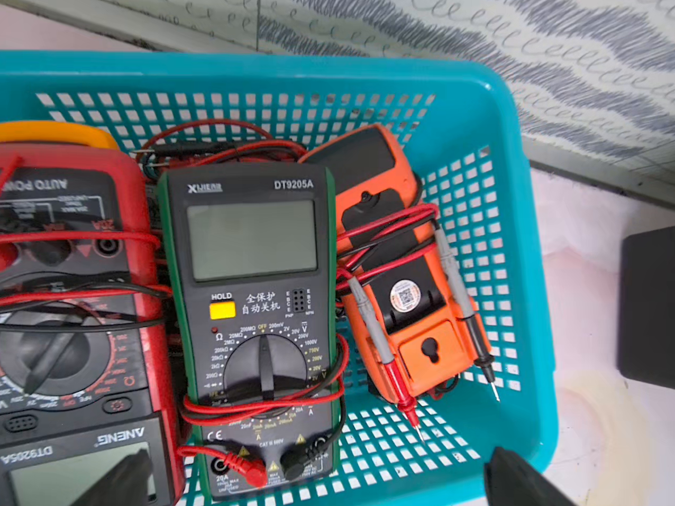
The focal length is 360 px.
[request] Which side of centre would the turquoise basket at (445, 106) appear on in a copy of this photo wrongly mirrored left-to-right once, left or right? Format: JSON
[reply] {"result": "left"}
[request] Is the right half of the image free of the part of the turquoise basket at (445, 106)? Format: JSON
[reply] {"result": "no"}
